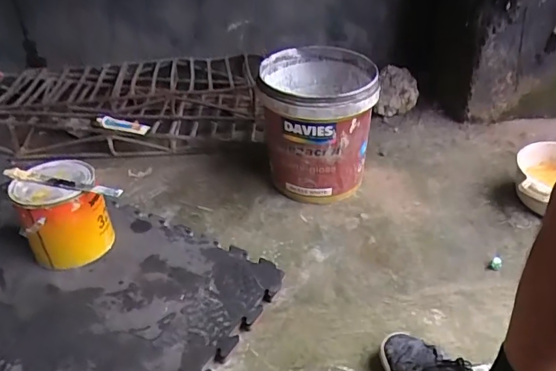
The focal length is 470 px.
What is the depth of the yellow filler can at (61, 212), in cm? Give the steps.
Edge pixels: (44, 163), (81, 266)
Real size: about 23.0 cm
Size in pixels = sqrt((81 - 44)^2 + (266 - 163)^2) = 109 px
Distance from the camera = focal length * real size / size in pixels = 470 * 23.0 / 109 = 99.2 cm
